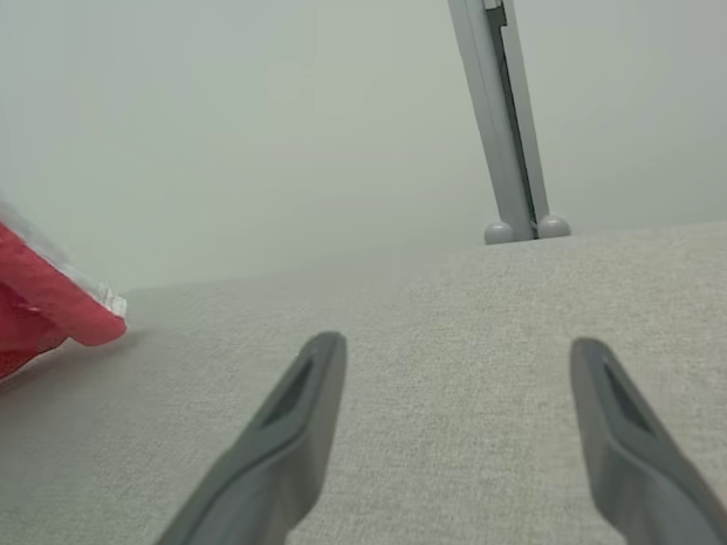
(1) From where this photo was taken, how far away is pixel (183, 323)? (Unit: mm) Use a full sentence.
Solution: The camera sees pixel (183, 323) at a depth of 469 mm.
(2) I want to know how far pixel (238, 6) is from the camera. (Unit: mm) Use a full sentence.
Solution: The z-distance from the camera to pixel (238, 6) is 729 mm.
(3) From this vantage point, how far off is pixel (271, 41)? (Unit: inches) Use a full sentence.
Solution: From where the picture was taken, pixel (271, 41) is about 28.9 in away.
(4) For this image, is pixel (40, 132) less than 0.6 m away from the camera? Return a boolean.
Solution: false
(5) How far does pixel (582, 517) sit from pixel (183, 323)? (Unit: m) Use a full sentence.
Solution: The distance separating pixel (183, 323) and pixel (582, 517) is roughly 0.357 m.
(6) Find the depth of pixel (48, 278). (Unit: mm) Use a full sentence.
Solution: The camera is separated from pixel (48, 278) by 400 mm.
